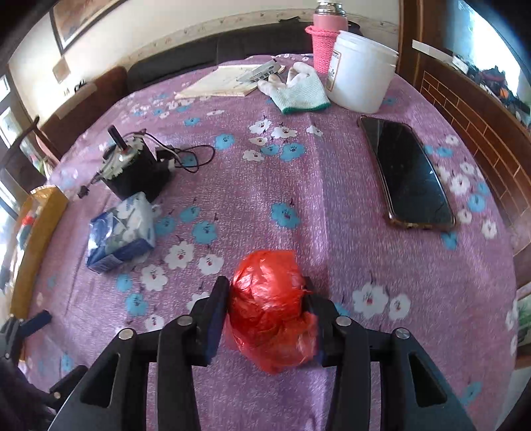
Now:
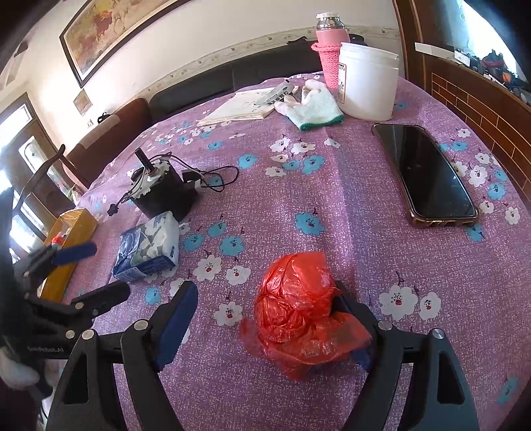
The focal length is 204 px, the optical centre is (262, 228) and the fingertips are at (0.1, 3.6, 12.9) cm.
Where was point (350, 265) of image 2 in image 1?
[324, 261]
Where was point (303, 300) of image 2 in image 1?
[272, 302]
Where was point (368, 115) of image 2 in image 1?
[355, 107]
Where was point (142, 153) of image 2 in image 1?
[115, 131]
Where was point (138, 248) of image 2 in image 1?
[112, 234]
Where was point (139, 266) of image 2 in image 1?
[115, 253]
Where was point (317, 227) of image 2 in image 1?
[293, 220]
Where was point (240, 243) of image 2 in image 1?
[214, 231]
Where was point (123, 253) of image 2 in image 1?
[96, 240]
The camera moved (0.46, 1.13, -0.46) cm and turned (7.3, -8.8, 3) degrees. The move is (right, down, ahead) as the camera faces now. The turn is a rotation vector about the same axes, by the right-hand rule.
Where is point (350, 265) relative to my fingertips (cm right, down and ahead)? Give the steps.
In image 1: (324, 261)
Lens distortion: small
With the camera's turn undone = (324, 261) rotated by (-7.3, 8.8, -3) degrees = (365, 287)
Disparity in y = 287 − 265 = 22 px
Pixels from centre = 287 − 228 = 59 px
Depth = (focal length × move down − pixels from centre × move ahead) ÷ disparity = (204 × 1.13 − 59 × (-0.46)) ÷ 22 = (230.52 − (-27.14)) ÷ 22 = 257.66 ÷ 22 = 11.7 cm
Right of the camera ≈ 5.5 cm
Down from the camera ≈ 2.3 cm
Offset = (right, down, depth) − fingertips = (5.5, 2.3, 11.7) − (0.1, 3.6, 12.9) = (5.4, -1.3, -1.2) cm
Between the fingers? no
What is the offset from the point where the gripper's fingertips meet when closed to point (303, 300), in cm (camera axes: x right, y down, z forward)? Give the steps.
In image 1: (272, 302)
Lens distortion: small
With the camera's turn undone = (272, 302) rotated by (-7.3, 8.8, -3) degrees = (310, 334)
Disparity in y = 334 − 300 = 34 px
Pixels from centre = 334 − 228 = 106 px
Depth = (focal length × move down − pixels from centre × move ahead) ÷ disparity = (204 × 1.13 − 106 × (-0.46)) ÷ 34 = (230.52 − (-48.76)) ÷ 34 = 279.28 ÷ 34 = 8.2 cm
Right of the camera = (x − centre x) × depth ÷ focal length = (303 − 262) × 8.2 ÷ 204 = 1.6 cm
Down from the camera = (y − centre y) × depth ÷ focal length = (300 − 228) × 8.2 ÷ 204 = 2.9 cm
Offset = (right, down, depth) − fingertips = (1.6, 2.9, 8.2) − (0.1, 3.6, 12.9) = (1.5, -0.7, -4.7) cm
Between the fingers? maybe
